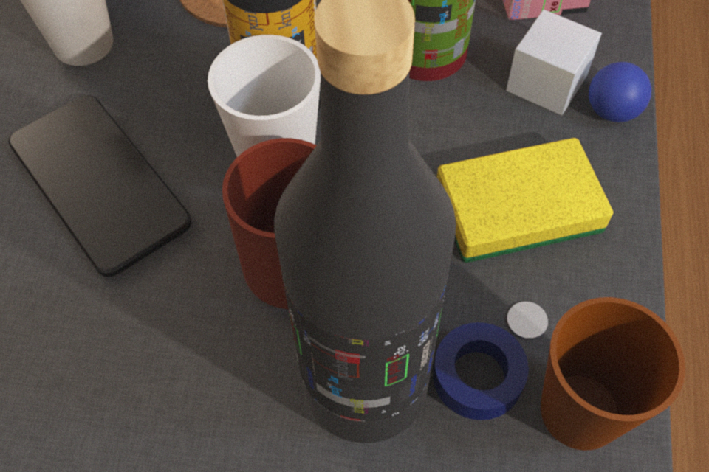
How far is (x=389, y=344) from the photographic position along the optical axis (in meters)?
0.364

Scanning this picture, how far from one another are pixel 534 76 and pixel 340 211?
1.111ft

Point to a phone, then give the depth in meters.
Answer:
[100,185], 0.572 meters

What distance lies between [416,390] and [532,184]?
18.0cm

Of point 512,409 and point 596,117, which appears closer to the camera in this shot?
point 512,409

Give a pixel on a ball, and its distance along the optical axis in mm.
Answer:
(620, 91), 572 mm

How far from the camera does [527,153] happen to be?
561 millimetres

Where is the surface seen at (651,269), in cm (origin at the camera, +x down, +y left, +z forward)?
(2.2, -19.6, 54.2)

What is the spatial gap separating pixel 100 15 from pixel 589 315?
0.414 metres

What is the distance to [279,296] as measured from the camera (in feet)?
1.694

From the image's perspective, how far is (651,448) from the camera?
481 mm

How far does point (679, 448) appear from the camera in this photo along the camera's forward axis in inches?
52.11

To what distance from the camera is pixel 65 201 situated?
1.855 feet

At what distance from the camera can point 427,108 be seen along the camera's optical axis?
0.614 m

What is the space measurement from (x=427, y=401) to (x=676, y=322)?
3.528 ft

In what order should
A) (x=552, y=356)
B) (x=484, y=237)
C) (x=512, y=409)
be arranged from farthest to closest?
(x=484, y=237) > (x=512, y=409) > (x=552, y=356)

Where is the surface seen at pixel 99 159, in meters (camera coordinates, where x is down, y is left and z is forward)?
(-0.054, 0.181, 0.583)

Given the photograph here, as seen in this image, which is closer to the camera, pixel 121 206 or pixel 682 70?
pixel 121 206

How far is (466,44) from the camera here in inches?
24.34
